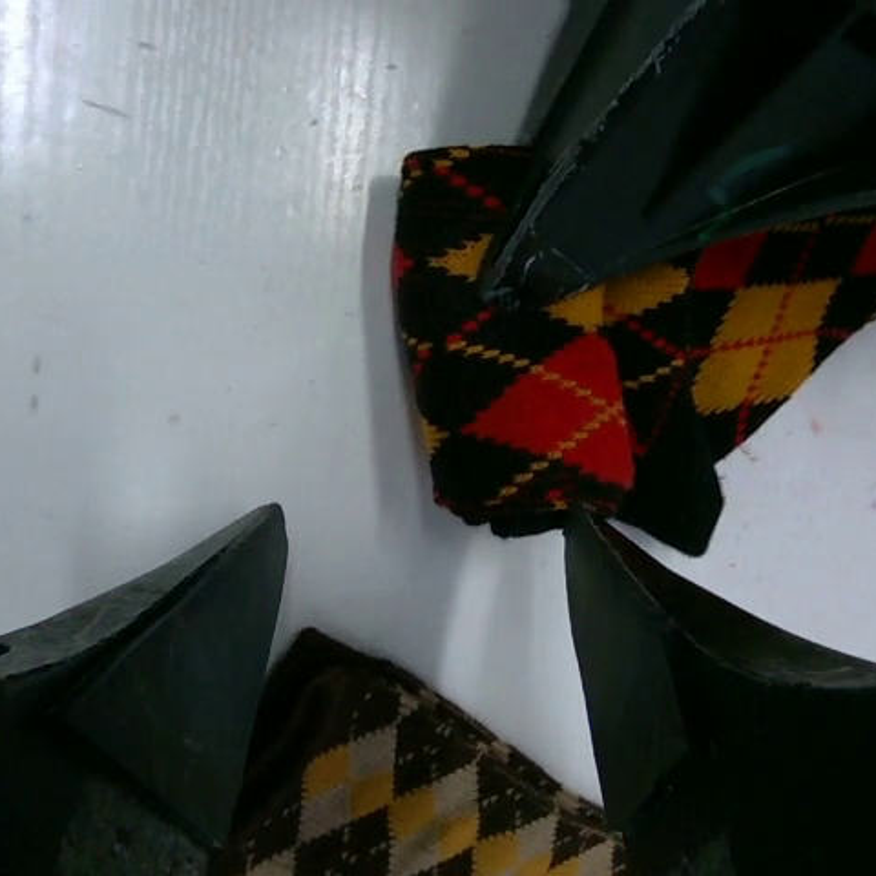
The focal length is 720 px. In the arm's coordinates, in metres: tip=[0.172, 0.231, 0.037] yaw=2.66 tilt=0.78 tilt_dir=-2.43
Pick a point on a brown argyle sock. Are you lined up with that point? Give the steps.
Brown argyle sock: at (398, 822)
Spot straight below the gripper: (386, 492)
Gap right in the picture ≈ 0.000 m
Gap up in the picture ≈ -0.085 m
Picture right, in the arm's axes = (cos(yaw), sin(yaw)) = (cos(2.66), sin(2.66)) = (-0.886, 0.463)
Picture up, in the arm's axes = (-sin(yaw), cos(yaw)) = (-0.463, -0.886)
Move = gap right × picture right + gap up × picture up = 0.000 × (-0.886, 0.463) + (-0.085) × (-0.463, -0.886) = (0.039, 0.075) m
Goal = tip + move = (0.172, 0.231) + (0.039, 0.075) = (0.211, 0.306) m
Length of the move = √(0.039² + 0.075²) = 0.085 m
Lined up (within 0.02 m)? 0.085 ≥ 0.02, so no
